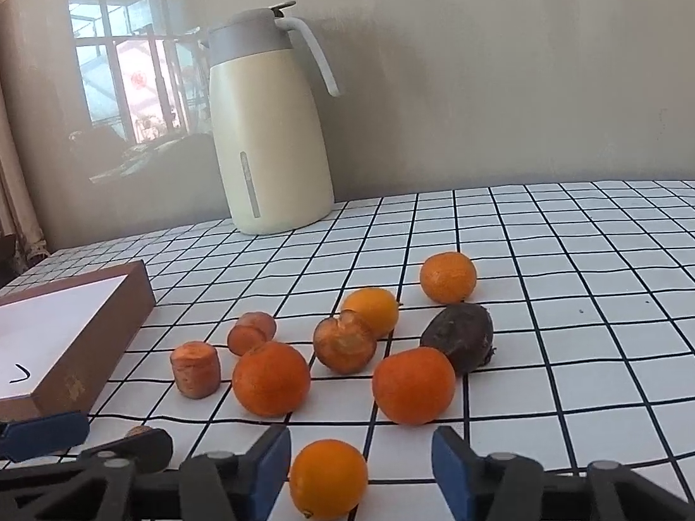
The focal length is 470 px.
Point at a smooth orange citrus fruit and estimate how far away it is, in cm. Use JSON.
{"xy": [449, 273], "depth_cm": 31.5}
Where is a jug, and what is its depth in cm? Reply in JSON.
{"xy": [267, 130], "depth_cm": 49.3}
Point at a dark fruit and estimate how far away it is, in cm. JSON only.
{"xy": [460, 330], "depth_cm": 24.6}
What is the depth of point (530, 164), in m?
0.584
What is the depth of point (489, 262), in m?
0.382
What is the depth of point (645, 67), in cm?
48.2
